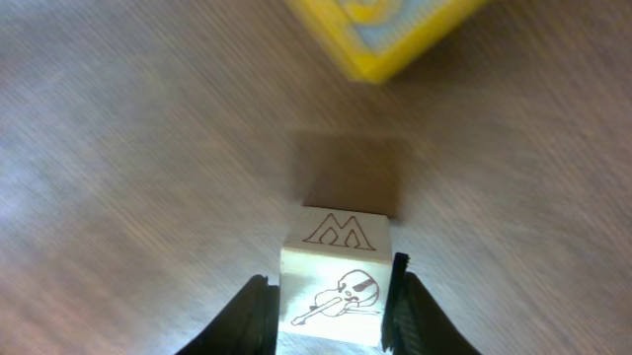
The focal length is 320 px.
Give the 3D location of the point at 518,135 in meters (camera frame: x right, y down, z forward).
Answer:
(0.064, -0.013, 0.098)

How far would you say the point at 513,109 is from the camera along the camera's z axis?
9.6 cm

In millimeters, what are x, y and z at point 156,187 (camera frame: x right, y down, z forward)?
(-60, 4, 123)

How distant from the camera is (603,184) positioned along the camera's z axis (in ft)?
0.325

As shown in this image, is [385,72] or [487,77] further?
[487,77]

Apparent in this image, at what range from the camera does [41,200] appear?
133mm

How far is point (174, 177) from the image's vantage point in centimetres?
12.0

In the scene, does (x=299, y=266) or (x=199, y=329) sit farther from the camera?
(x=199, y=329)

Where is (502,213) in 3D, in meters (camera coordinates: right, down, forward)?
(0.063, 0.012, 0.107)

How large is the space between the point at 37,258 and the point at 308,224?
5.18 inches

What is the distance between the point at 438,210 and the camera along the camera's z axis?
0.359ft

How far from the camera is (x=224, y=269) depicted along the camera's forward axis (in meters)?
0.130

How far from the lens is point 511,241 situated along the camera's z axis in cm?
10.9

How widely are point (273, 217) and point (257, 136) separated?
0.031m

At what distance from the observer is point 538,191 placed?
103 millimetres

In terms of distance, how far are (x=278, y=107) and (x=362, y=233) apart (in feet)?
0.160

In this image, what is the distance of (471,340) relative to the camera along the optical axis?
0.407 ft

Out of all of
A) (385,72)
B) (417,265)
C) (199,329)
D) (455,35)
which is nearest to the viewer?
(385,72)

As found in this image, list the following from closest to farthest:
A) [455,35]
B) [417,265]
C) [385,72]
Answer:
[385,72]
[455,35]
[417,265]

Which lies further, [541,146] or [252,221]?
[252,221]

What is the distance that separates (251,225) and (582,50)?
117mm

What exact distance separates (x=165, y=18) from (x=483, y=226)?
0.126m
